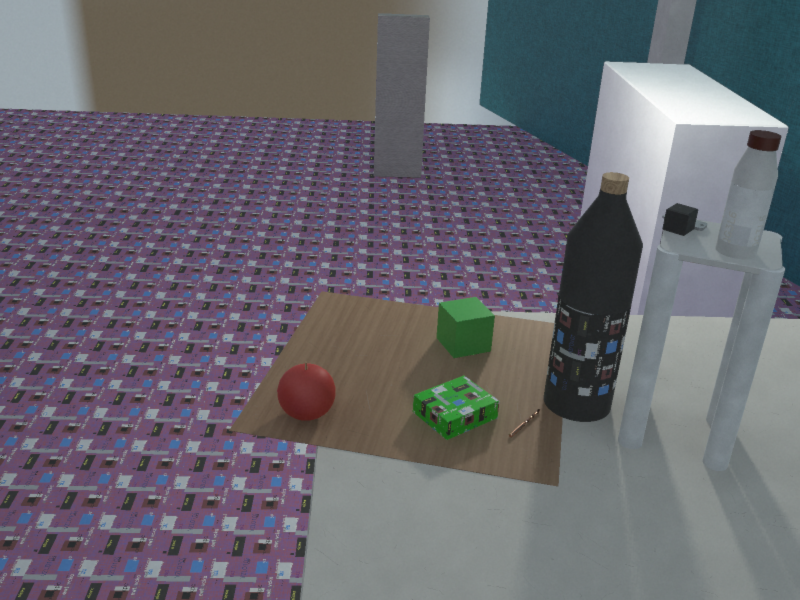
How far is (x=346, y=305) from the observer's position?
1.28 meters

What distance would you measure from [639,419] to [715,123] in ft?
4.36

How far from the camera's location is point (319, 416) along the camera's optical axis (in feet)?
3.27

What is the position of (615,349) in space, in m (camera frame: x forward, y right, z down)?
(0.991, 0.263, 0.060)

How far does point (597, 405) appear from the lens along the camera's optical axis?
3.357 feet

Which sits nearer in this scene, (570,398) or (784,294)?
(570,398)

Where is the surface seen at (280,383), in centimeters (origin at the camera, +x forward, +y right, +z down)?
(99.3, -14.6, 10.2)

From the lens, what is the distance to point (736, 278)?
88.53 inches

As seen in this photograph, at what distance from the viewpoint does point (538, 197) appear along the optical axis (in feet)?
14.26

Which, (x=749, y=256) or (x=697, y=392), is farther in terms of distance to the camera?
(x=697, y=392)

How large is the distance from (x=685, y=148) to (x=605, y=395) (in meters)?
1.26

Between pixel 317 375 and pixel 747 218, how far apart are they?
1.683 ft

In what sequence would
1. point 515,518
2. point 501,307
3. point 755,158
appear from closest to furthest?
point 755,158, point 515,518, point 501,307

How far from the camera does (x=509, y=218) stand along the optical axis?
406.1 cm

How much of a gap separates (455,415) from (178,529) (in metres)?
1.34

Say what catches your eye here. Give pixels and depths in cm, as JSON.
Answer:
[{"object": "cube", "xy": [680, 219], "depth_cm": 90.5}]

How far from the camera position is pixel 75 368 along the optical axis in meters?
2.71

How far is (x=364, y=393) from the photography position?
106.8cm
